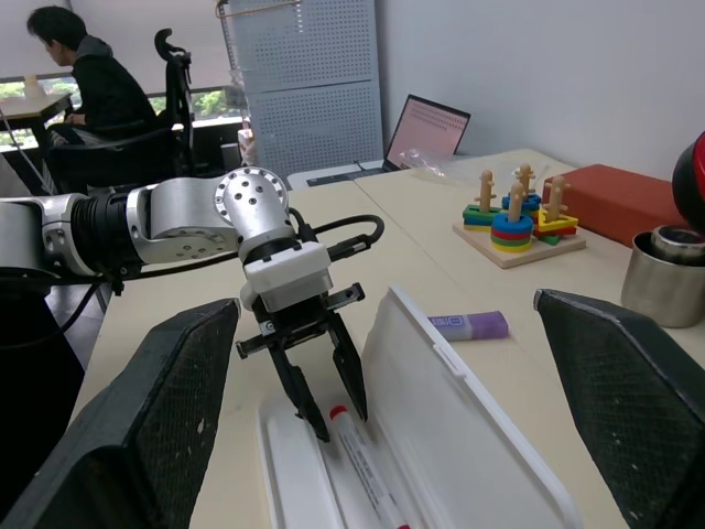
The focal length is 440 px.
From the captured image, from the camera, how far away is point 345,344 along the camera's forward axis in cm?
31.2

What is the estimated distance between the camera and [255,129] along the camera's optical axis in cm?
144.7

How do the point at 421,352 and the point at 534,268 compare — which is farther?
the point at 534,268

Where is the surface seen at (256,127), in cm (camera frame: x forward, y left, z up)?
(144.5, 30.8, 47.3)

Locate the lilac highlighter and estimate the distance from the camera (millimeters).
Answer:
(469, 325), 410 millimeters

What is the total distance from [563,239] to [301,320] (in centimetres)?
40.5

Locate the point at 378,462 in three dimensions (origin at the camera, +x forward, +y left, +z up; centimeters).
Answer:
(30.3, -2.1, -13.6)

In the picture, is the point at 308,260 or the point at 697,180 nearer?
the point at 308,260

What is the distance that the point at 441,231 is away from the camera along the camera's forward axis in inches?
24.73

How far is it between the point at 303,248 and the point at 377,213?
45.1cm

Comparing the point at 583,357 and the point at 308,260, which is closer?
the point at 583,357

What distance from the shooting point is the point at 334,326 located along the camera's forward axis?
0.31 metres

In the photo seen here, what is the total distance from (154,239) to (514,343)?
0.33 m

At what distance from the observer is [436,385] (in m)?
0.26

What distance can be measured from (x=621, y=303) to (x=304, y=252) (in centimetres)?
37.0

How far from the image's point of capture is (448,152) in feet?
3.51

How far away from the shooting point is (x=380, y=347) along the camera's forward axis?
32.9cm

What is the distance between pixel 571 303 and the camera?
8.8 centimetres
